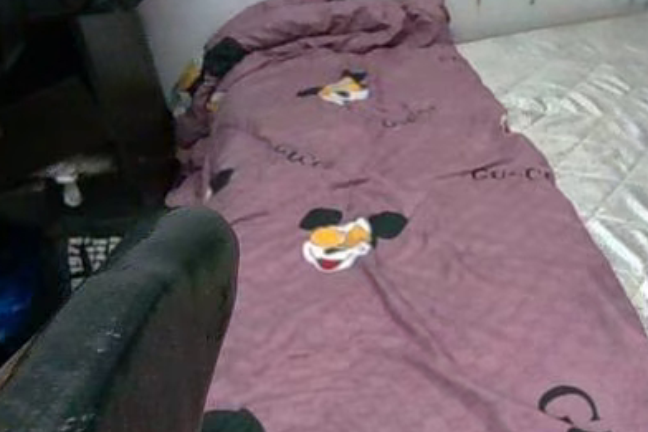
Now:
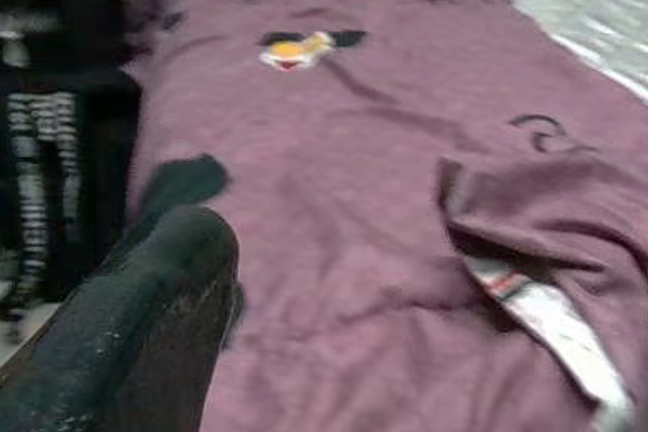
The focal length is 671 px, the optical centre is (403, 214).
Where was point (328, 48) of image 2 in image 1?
[367, 247]
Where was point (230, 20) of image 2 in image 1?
[274, 190]
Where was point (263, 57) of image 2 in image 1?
[305, 248]
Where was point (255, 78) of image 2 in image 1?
[296, 283]
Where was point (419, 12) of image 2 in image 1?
[458, 192]
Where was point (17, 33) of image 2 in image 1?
[74, 177]
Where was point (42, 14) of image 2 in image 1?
[97, 159]
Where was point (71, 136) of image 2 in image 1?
hidden
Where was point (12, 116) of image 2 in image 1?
[70, 260]
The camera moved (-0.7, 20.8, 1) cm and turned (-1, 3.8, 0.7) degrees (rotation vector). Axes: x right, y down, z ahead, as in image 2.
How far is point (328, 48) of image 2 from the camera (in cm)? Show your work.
Same point in image 1: (367, 247)
Lens distortion: small
With the camera's turn undone = (367, 247) rotated by (1, -3.8, -0.7) degrees = (323, 236)
Disparity in y = 236 - 48 = 188 px
Pixels from centre = 236 - 214 = 22 px
Depth = (focal length · move down - pixels from centre · move ahead) / disparity = (671 · 20.8 - 22 · 1) / 188 = (13956.8 - 22) / 188 = 13934.8 / 188 = 74.1 cm
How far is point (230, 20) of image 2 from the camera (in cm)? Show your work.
Same point in image 1: (274, 190)
Lens distortion: small
With the camera's turn undone = (274, 190) rotated by (1, -3.8, -0.7) degrees = (227, 180)
Disparity in y = 180 - 20 = 160 px
Pixels from centre = 180 - 214 = -34 px
Depth = (focal length · move down - pixels from centre · move ahead) / disparity = (671 · 20.8 - (-34) · 1) / 160 = (13956.8 - (-34)) / 160 = 13990.8 / 160 = 87.4 cm
